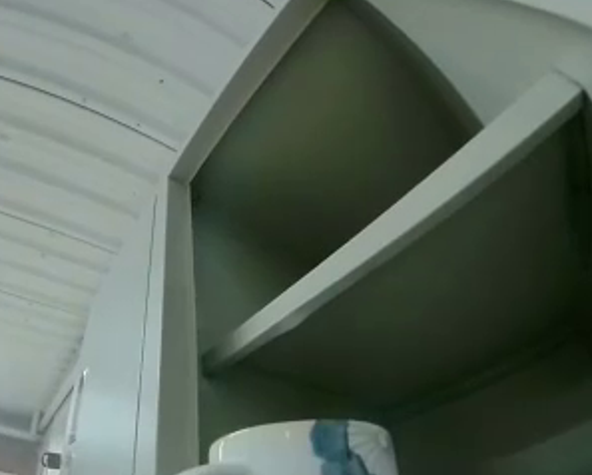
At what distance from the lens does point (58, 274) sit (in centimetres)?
153.4

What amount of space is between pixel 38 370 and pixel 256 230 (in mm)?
3267

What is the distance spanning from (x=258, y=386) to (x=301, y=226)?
0.232m

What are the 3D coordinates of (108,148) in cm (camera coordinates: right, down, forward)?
(-81.6, -47.2, 126.7)

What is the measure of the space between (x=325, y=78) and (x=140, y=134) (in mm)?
1252

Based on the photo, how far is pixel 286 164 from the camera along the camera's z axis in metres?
0.358

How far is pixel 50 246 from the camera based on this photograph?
140.4cm

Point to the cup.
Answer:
(311, 464)

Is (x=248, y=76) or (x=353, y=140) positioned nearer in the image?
(x=248, y=76)

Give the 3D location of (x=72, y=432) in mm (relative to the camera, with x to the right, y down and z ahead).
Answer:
(-258, 230, 241)

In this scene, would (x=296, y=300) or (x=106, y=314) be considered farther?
(x=106, y=314)

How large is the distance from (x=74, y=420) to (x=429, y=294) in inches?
15.86

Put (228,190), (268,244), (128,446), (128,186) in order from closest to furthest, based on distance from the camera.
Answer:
(128,446) < (228,190) < (268,244) < (128,186)

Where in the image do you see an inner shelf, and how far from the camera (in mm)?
(401,248), 162 mm

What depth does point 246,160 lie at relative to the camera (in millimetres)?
344

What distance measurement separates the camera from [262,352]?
20.3cm

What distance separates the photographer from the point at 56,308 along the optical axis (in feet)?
5.558

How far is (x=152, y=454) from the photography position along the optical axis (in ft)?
0.399

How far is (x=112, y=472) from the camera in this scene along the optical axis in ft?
0.455
